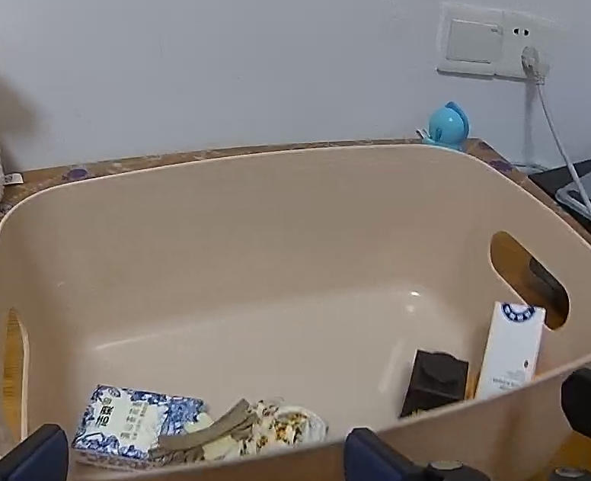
the blue-and-white packet located at [135, 424] vs the basket located at [359, 168] nearer: blue-and-white packet
spatial distance the dark brown block located at [436, 383] to the white box located at [512, 351] (inches): 2
shallower of the dark brown block located at [436, 383] and point [231, 191]: dark brown block located at [436, 383]
farthest of point [161, 123] and the white box located at [512, 351]: point [161, 123]
greater camera distance (point [8, 198], point [541, 133]): point [541, 133]
farther one between point [354, 222] and point [325, 456]: point [354, 222]
